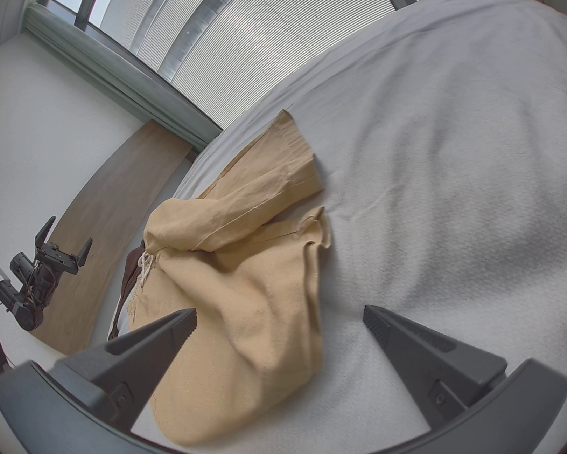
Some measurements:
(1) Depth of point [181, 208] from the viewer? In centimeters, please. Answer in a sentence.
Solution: Along the camera's viewing axis, point [181, 208] is 26.8 centimeters out.
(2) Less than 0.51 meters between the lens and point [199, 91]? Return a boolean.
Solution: false
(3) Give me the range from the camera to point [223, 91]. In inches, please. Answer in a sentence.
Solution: Point [223, 91] appears at a camera distance of 38.1 inches.
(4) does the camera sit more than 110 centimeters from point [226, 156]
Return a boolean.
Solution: false
